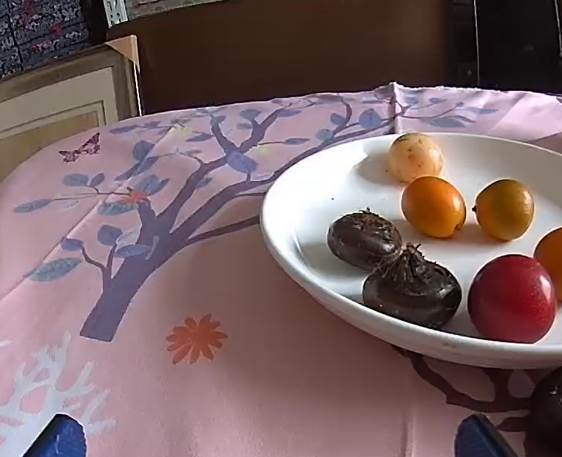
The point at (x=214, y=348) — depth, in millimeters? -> about 217 millimeters
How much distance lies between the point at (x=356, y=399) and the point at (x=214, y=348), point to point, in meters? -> about 0.076 meters
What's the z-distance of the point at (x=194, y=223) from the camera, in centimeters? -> about 32.8 centimeters
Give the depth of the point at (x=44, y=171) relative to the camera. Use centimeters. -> about 48.7 centimeters
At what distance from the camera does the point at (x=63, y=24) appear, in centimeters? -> about 112.9 centimeters
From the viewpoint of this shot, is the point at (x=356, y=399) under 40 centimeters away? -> yes
